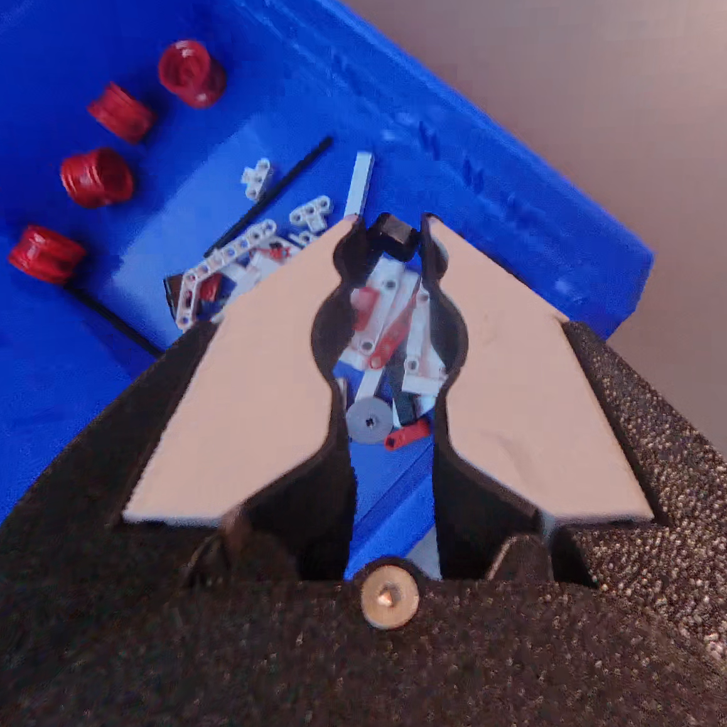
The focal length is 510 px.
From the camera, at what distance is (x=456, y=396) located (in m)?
0.08

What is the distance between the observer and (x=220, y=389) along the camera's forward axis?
0.280 feet

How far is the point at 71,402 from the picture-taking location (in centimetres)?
25.2

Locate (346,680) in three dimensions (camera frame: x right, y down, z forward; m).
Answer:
(-0.001, 0.028, 0.052)

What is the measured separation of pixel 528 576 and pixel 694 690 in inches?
0.67

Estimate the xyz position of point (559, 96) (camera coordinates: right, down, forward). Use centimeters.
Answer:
(10.3, -14.0, 23.4)

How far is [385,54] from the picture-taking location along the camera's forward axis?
0.510 ft

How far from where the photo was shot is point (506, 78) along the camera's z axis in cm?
24.0

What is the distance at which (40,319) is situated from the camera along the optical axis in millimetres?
276

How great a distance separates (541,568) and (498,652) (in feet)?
0.04

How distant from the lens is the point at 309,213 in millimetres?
263

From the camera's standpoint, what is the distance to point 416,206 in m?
0.25

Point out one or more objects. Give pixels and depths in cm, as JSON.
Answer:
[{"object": "blue bin", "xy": [485, 190], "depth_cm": 18.6}]
